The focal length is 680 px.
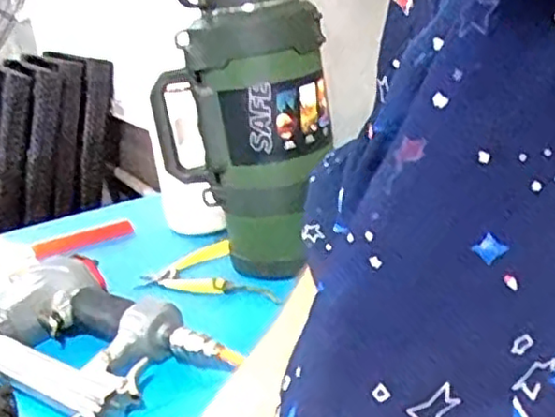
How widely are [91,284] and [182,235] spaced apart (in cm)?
27.9

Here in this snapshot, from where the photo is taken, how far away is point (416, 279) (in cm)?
19.0

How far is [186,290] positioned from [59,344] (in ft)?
0.479

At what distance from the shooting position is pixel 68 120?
1.917 meters

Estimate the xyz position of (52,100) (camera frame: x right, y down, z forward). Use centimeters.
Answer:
(-62.3, -29.9, 188.7)

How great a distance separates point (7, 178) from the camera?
179.7 cm

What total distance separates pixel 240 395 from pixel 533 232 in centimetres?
18.3

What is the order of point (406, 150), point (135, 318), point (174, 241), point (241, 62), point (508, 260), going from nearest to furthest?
point (508, 260) < point (406, 150) < point (135, 318) < point (241, 62) < point (174, 241)

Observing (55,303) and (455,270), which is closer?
(455,270)

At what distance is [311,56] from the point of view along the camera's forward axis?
714 millimetres

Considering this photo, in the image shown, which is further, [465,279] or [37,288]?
[37,288]

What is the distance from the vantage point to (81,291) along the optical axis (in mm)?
703

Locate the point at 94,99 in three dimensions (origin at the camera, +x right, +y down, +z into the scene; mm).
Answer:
(-530, -314, 1964)

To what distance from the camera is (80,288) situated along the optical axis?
27.85 inches

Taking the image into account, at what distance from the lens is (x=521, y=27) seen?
0.632 feet

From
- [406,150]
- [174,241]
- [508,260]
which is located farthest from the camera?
[174,241]

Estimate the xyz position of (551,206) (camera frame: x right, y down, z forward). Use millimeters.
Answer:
(70, -1, 174)

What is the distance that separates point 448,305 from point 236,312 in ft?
1.851

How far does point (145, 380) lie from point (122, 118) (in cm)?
159.4

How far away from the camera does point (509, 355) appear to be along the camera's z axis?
16.1cm

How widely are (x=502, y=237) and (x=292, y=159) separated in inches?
22.08

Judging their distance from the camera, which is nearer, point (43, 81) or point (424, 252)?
point (424, 252)

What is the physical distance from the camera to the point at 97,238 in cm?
96.9
